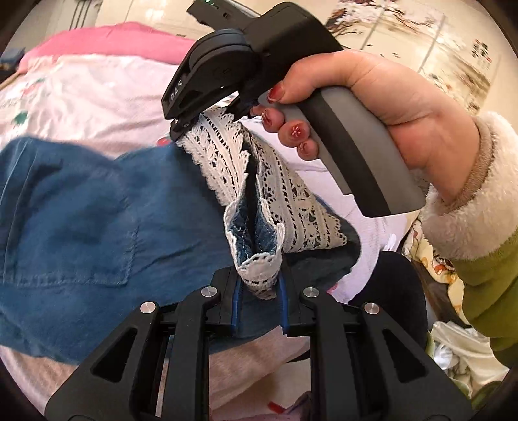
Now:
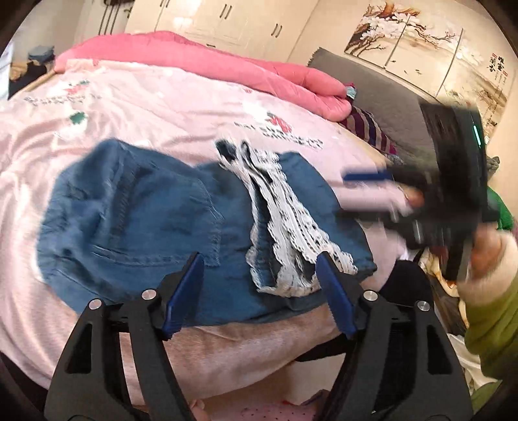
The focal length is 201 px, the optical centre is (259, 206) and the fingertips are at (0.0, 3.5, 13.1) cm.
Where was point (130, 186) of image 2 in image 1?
[24, 190]
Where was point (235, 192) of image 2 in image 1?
[160, 183]
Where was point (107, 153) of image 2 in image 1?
[12, 154]
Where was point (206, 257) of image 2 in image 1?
[111, 273]
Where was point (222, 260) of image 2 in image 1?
[135, 274]
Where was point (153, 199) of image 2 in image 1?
[55, 202]
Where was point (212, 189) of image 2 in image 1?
[132, 182]
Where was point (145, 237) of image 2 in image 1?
[37, 251]
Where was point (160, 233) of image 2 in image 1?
[56, 245]
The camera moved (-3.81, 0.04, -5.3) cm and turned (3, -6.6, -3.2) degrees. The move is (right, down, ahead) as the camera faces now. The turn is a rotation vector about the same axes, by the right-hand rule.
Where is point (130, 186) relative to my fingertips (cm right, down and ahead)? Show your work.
Same point in image 1: (24, 190)
Lens distortion: too large to triangulate
Depth by eye ≈ 12.9 cm
Right of the camera ≈ -9.8 cm
Down from the camera ≈ -1.5 cm
Offset = (right, down, depth) - fingertips = (-9.8, -1.5, 12.9) - (0.0, 3.5, 13.1) = (-9.8, -5.0, -0.2) cm
Is that point where the fingertips would close? no
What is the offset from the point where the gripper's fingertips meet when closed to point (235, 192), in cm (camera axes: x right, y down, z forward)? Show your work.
Same point in image 1: (160, 183)
Lens distortion: too large to triangulate
Depth by eye ≈ 20.2 cm
Right of the camera = (x - centre x) · depth / focal length = (235 - 259) · 20.2 / 201 = -2.4 cm
Down from the camera = (y - centre y) · depth / focal length = (192 - 206) · 20.2 / 201 = -1.4 cm
Offset = (right, down, depth) - fingertips = (-2.4, -1.4, 20.2) - (0.0, 3.5, 13.1) = (-2.4, -4.9, 7.1) cm
Is that point where the fingertips would close? no
